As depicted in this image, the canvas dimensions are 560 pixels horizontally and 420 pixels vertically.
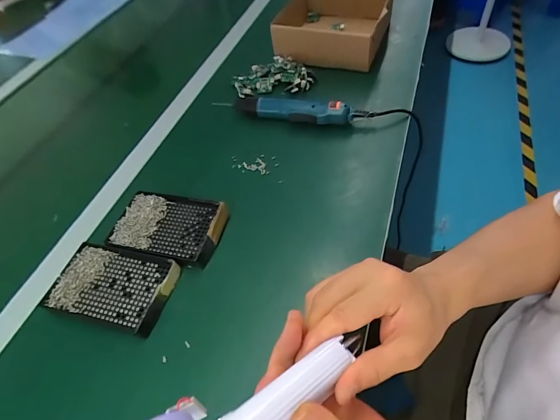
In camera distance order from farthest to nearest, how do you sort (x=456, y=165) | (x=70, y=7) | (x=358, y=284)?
(x=456, y=165)
(x=70, y=7)
(x=358, y=284)

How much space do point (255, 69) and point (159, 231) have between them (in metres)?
0.37

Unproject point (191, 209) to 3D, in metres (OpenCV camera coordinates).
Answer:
(-0.120, -0.001, 0.455)

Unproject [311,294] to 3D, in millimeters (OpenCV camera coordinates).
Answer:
(28, 74, 285)

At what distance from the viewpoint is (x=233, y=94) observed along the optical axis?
60.2 centimetres

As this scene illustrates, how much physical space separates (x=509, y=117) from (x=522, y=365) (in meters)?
1.78

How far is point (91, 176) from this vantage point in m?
1.87

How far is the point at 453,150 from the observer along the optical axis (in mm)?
1606

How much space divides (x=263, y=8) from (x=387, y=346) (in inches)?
33.95

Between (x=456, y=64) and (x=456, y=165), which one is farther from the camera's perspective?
(x=456, y=64)

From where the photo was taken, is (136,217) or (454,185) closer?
(136,217)

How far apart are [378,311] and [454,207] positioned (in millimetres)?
1656

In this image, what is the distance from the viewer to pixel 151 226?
447mm

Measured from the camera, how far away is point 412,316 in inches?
9.49

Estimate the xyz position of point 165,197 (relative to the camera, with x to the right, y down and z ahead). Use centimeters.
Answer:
(-15.8, -1.8, 46.7)

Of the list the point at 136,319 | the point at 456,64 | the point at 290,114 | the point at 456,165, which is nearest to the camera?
the point at 136,319

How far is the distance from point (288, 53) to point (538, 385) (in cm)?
63.3

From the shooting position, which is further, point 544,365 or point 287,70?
point 287,70

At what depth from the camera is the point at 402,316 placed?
242 mm

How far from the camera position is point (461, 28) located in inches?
72.87

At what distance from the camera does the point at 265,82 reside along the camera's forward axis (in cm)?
60.9

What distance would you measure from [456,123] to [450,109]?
3.17 inches

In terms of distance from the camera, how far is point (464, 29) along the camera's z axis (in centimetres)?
183.5
